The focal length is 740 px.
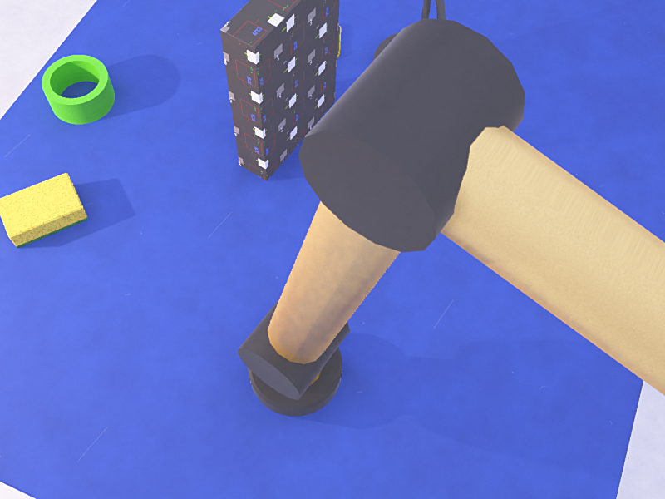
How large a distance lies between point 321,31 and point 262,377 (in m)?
0.47

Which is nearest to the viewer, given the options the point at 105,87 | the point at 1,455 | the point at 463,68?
the point at 463,68

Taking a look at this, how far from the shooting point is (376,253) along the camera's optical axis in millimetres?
516

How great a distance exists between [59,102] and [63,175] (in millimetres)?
127

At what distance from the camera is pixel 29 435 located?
93.5 centimetres

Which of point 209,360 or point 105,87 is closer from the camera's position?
point 209,360

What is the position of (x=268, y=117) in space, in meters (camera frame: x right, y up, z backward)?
(-0.088, 0.179, -1.008)

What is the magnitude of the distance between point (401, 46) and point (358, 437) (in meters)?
0.63

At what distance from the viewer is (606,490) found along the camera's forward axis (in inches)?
36.36

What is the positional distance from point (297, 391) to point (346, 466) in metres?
0.15

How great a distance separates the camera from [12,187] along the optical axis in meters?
1.11

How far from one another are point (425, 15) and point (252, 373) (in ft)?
2.04

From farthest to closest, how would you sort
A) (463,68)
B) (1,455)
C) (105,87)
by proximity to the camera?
(105,87) > (1,455) > (463,68)

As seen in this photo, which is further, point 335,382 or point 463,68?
point 335,382

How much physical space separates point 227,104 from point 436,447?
0.62m

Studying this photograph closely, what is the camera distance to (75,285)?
103.4cm

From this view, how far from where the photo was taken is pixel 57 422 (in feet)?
3.10

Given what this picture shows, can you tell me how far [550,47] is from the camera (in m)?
1.27

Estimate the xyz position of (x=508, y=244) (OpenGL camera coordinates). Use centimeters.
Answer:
(9.7, 0.3, -40.8)

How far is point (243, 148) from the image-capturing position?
108.5 centimetres

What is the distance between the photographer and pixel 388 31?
4.192ft

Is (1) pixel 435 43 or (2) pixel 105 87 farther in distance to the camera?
(2) pixel 105 87

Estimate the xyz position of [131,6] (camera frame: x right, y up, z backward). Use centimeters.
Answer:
(-34.9, 42.3, -128.8)
